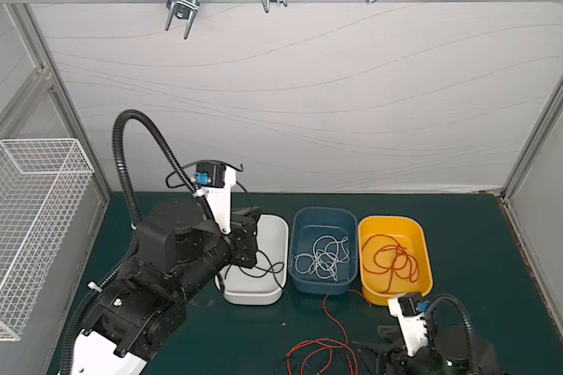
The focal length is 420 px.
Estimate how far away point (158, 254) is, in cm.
44.9
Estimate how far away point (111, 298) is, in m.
0.458
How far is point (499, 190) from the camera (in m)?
1.278
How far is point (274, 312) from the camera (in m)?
1.040
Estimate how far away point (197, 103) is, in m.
1.037
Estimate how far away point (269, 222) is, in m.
1.108
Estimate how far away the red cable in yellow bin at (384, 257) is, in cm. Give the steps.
Physical span ≈ 13.8 cm
Opposite edges: (369, 236), (399, 278)
Span in the image = sqrt((399 - 369)^2 + (278 - 236)^2) = 52 px
Distance = focal length * physical span / span in the image = 420 * 13.8 / 52 = 111.5 cm
